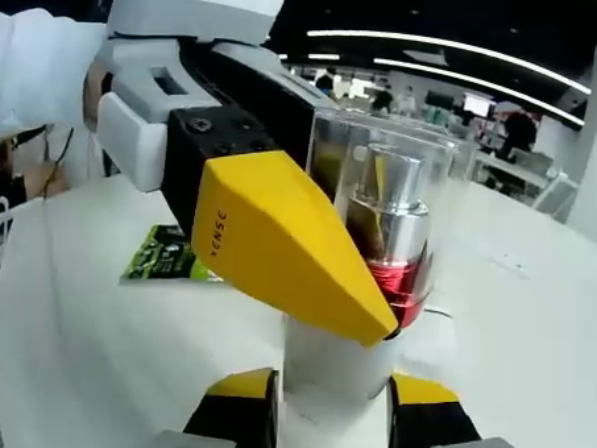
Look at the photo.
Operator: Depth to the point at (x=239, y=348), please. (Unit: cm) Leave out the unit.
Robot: 18.8
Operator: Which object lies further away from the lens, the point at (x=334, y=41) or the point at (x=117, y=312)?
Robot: point at (x=334, y=41)
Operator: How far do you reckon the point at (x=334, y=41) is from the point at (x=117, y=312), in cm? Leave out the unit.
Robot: 583.5
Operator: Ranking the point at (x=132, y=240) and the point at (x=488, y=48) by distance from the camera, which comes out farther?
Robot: point at (x=488, y=48)
